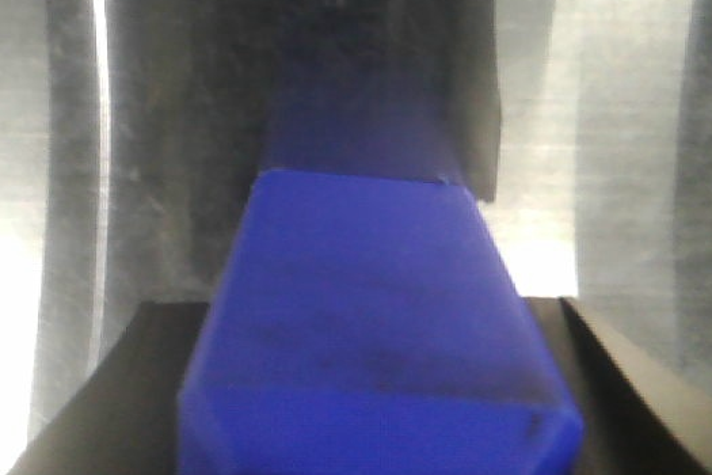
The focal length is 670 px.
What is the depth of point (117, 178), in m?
0.13
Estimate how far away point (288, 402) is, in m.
0.06
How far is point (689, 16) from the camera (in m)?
0.13
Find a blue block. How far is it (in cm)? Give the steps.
Pixel: (372, 372)
Edges: (200, 341), (543, 341)
Size in the image = 543 - 200 = 343 px
Actual size ≈ 3.7 cm
Depth = focal length × actual size / size in the image = 670 × 3.7 / 343 = 7.2 cm
